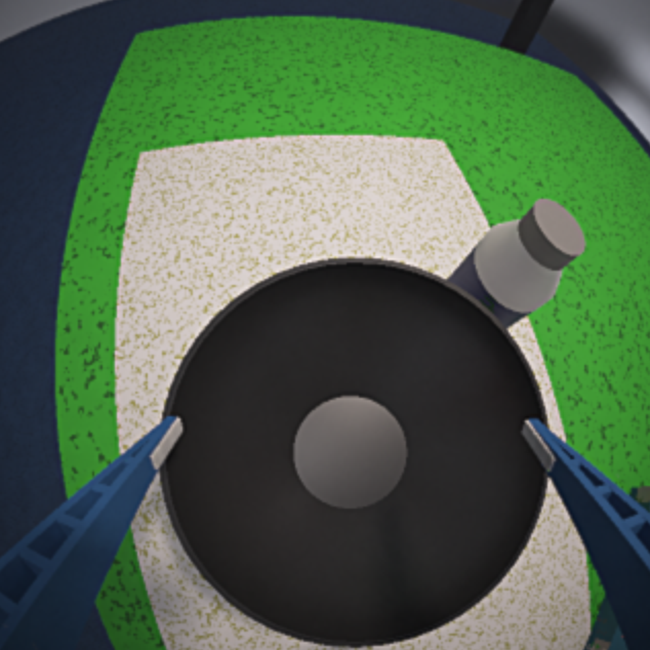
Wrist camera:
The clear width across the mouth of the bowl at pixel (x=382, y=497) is 155 mm.
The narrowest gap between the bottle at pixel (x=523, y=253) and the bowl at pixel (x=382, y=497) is 7 mm.
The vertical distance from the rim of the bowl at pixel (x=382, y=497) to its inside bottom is 55 mm.
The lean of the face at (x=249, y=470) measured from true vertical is 48°.
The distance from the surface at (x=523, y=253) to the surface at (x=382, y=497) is 136 mm.
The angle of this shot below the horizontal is 67°.
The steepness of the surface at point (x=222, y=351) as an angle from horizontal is 62°.
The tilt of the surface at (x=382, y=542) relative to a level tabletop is 40°.
